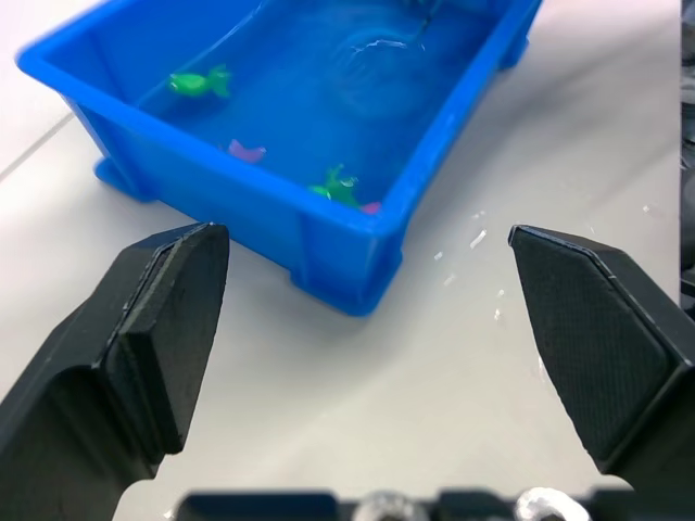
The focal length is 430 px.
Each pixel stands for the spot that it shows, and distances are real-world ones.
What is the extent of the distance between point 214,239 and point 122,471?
1.71 inches

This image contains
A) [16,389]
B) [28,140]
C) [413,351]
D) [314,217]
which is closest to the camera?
[16,389]

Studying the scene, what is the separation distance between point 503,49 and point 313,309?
0.173 m

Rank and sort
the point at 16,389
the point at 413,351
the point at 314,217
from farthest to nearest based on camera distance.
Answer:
the point at 413,351 → the point at 314,217 → the point at 16,389

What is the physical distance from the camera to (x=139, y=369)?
60 mm

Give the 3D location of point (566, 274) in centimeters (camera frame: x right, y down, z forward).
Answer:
(4.1, 0.3, 7.8)

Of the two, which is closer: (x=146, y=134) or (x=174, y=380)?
(x=174, y=380)

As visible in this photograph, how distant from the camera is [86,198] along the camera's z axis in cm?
25.8

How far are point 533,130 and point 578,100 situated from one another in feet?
0.196

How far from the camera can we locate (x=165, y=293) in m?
0.063

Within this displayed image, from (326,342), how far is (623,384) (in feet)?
0.528

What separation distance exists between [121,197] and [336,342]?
160 millimetres

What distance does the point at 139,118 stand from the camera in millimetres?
178

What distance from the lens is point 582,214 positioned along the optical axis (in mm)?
268

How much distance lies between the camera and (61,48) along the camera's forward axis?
0.652ft

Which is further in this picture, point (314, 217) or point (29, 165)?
point (29, 165)

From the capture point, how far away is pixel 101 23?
0.209 meters

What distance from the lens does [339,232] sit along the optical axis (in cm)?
16.7

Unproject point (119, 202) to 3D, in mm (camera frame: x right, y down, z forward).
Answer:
(-137, -34, 256)

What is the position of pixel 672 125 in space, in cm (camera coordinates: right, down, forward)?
(24.9, -10.1, 31.9)

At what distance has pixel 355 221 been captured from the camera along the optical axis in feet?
0.514

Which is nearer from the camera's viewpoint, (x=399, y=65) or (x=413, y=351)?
(x=413, y=351)
